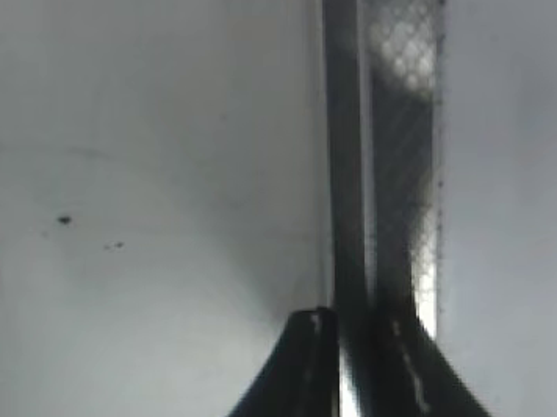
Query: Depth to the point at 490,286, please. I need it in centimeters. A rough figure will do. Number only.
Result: 11
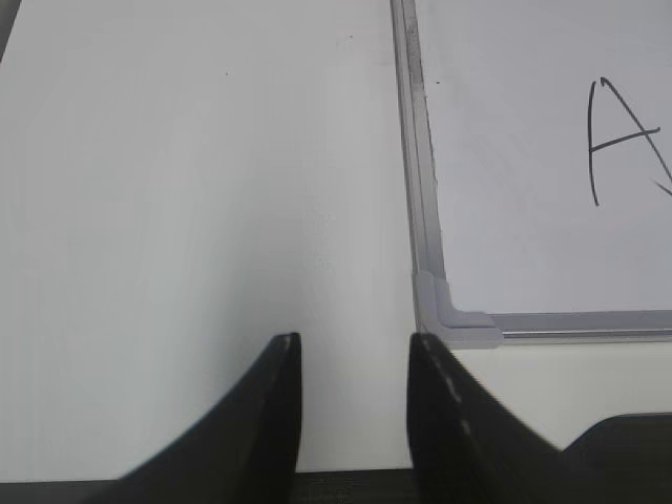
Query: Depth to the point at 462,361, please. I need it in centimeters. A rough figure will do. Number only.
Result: 31
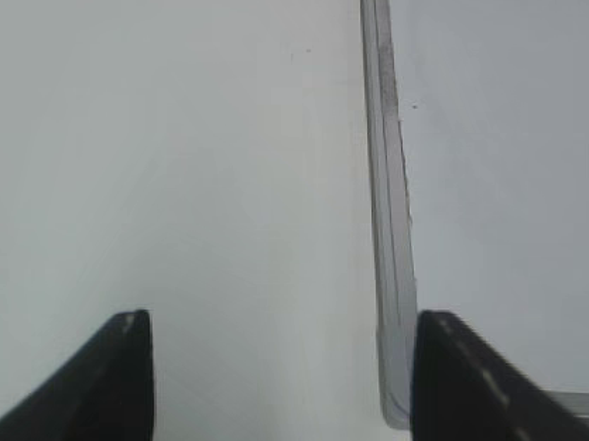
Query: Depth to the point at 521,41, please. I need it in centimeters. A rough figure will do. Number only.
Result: 49
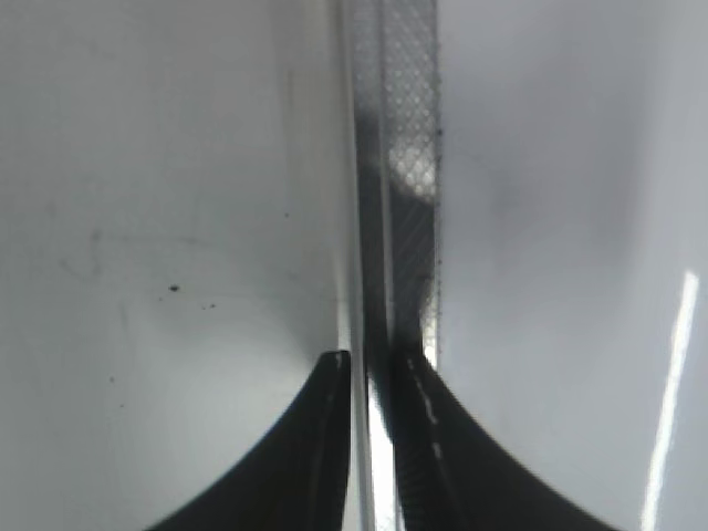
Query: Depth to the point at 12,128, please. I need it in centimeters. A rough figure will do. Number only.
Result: 9
